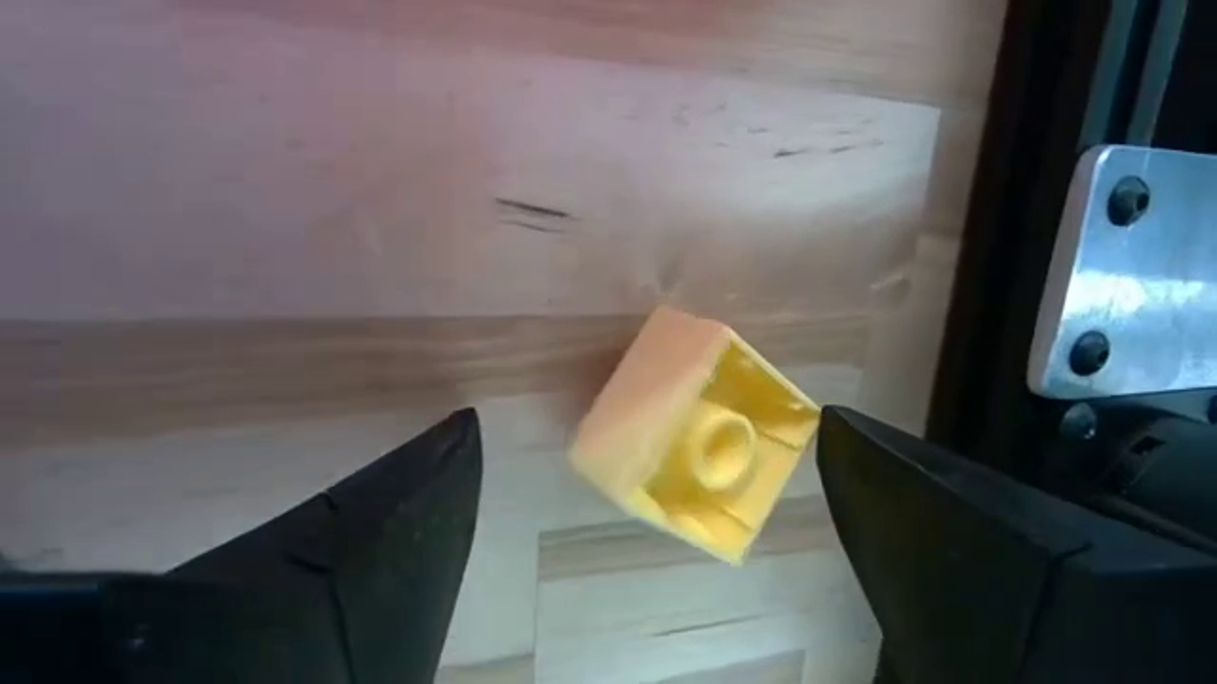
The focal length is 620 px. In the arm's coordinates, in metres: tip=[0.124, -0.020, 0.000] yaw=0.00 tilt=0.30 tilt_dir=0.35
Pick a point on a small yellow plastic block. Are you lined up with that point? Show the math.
Small yellow plastic block: pixel (698, 424)
Going straight down, the gripper lands at: (663, 446)
Offset right in the picture ≈ 0.001 m
Offset up in the picture ≈ 0.009 m
Picture right, in the arm's axes = (cos(yaw), sin(yaw)) = (cos(0.00), sin(0.00)) = (1.000, 0.000)
Picture up, in the arm's axes = (-sin(yaw), cos(yaw)) = (0.000, 1.000)
Move = offset right * picture right + offset up * picture up = 0.001 * (1.000, 0.000) + 0.009 * (0.000, 1.000) = (0.001, 0.009) m
Goal = tip + move = (0.124, -0.020) + (0.001, 0.009) = (0.125, -0.011) m
Length of the move = sqrt(0.001^2 + 0.009^2) = 0.009 m
Lined up (within 0.02 m)? 0.009 < 0.02, so yes
